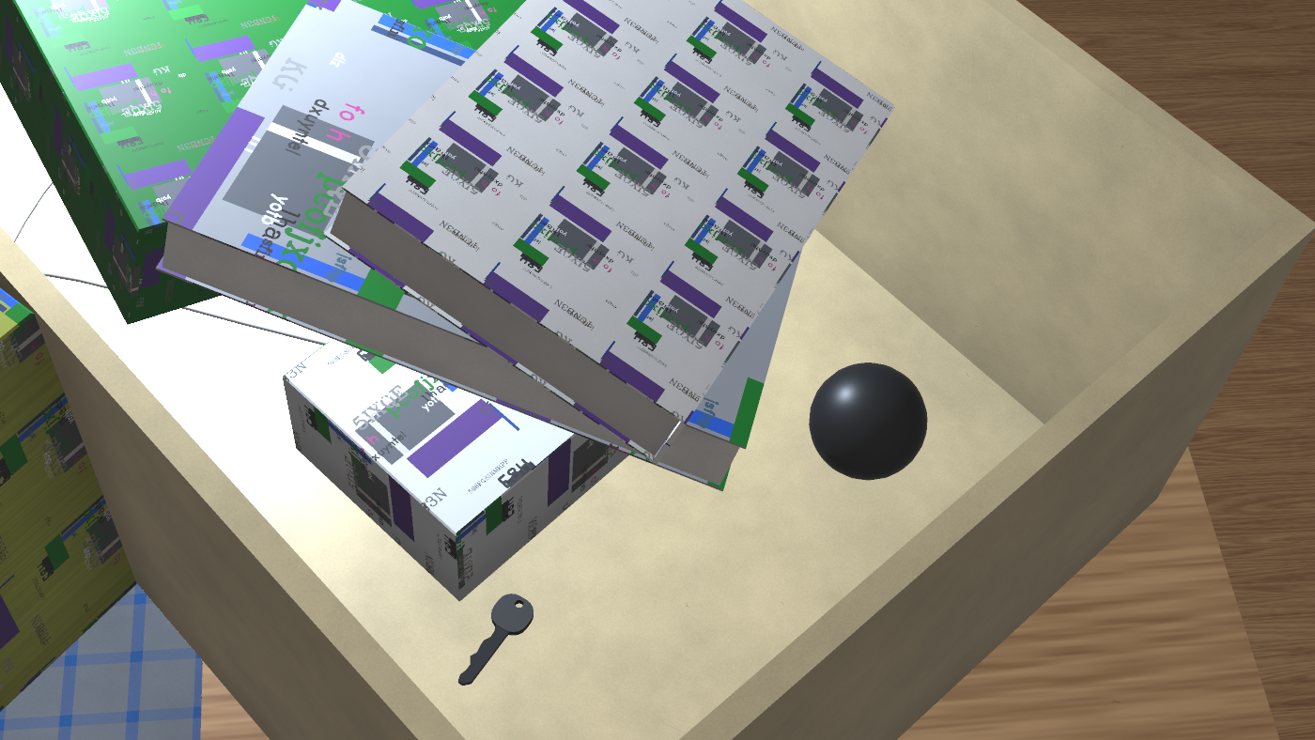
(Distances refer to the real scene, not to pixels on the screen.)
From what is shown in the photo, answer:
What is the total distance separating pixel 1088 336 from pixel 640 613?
0.246 meters

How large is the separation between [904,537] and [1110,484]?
0.130 meters

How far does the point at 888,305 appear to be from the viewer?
3.143 ft

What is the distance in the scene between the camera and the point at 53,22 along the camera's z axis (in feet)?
2.550

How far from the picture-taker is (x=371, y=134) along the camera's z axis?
74.5cm

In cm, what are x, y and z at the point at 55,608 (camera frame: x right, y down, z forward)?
(-26.2, 10.4, 79.7)

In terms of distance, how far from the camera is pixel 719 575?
0.864m

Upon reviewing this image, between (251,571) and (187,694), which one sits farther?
(187,694)

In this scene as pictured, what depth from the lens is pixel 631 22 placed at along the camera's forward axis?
2.541 feet

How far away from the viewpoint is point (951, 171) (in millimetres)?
864

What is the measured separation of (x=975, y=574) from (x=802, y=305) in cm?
28.4

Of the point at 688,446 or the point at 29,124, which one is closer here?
the point at 688,446

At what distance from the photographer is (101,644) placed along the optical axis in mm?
829

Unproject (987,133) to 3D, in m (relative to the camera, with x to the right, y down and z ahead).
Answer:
(0.149, -0.107, 0.828)

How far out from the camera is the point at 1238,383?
6.032 feet

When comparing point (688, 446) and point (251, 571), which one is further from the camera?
point (688, 446)

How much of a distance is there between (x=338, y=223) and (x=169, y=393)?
0.850 feet
